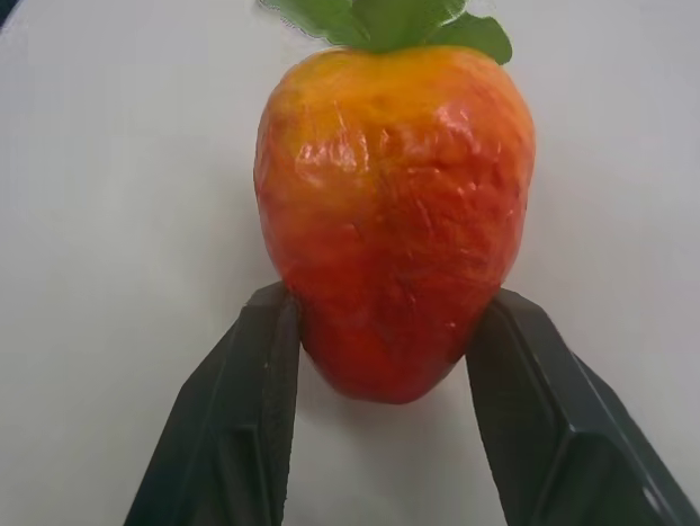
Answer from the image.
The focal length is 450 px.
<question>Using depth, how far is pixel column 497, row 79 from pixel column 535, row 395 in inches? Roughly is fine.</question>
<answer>2 inches.</answer>
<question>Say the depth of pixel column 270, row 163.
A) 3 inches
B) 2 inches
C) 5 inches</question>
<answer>A)</answer>
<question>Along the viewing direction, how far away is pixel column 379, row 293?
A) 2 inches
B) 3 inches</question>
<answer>B)</answer>
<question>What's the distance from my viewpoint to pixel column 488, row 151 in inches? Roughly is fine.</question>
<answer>3 inches.</answer>
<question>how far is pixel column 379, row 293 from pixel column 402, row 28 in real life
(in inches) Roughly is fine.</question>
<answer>2 inches.</answer>
